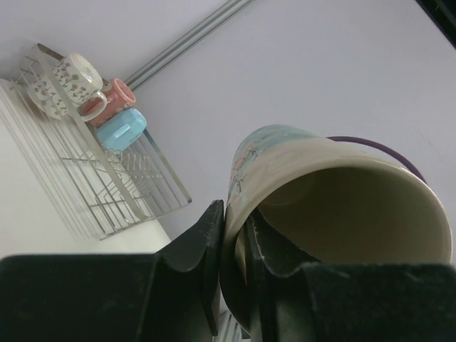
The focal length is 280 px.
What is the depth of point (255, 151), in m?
0.151
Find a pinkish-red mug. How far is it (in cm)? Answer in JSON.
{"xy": [121, 97], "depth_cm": 69.8}
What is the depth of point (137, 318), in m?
0.032
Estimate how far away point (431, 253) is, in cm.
11.6
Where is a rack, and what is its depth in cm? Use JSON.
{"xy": [105, 192], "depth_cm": 62.4}
